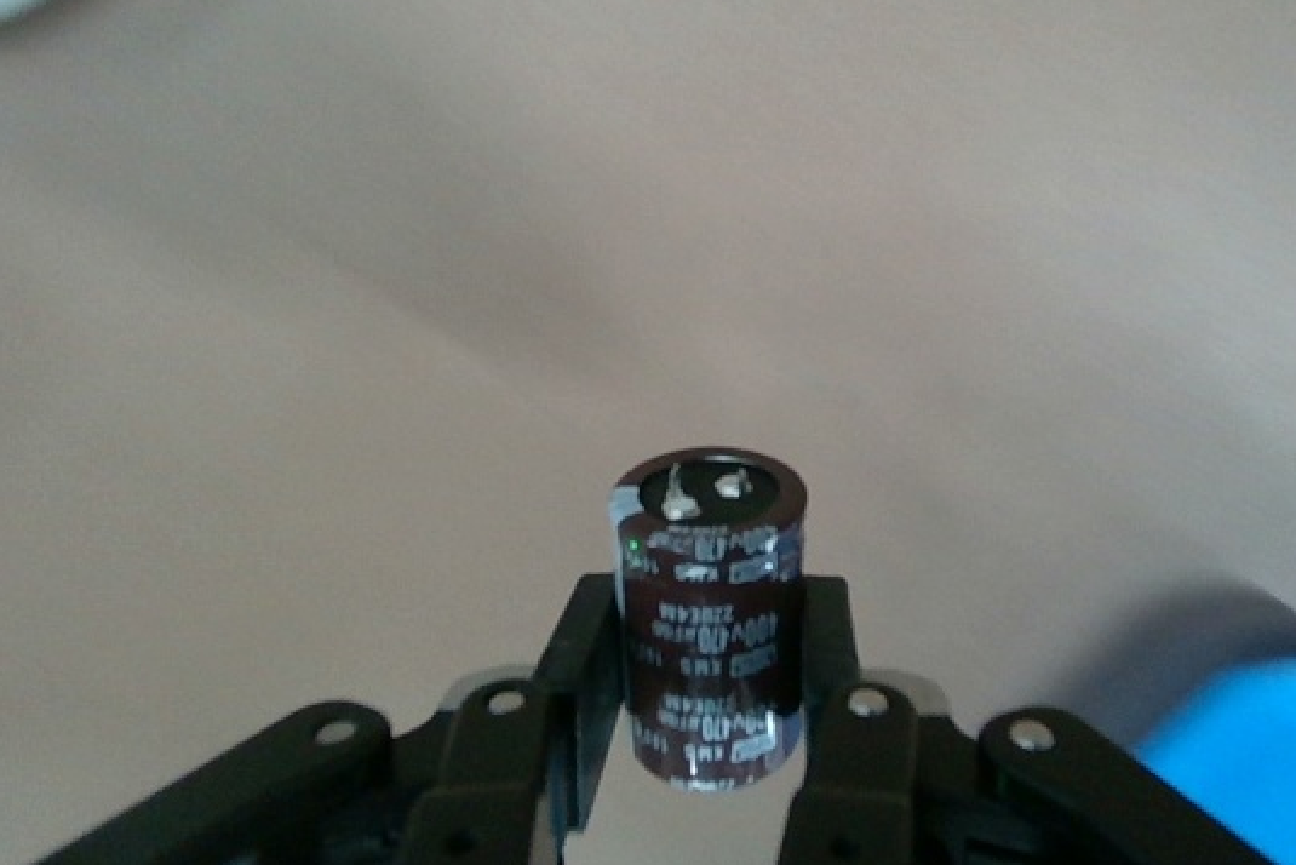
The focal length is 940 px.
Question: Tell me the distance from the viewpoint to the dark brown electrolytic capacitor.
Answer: 134 mm

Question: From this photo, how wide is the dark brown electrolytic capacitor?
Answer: 28 mm

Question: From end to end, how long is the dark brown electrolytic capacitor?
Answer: 52 mm

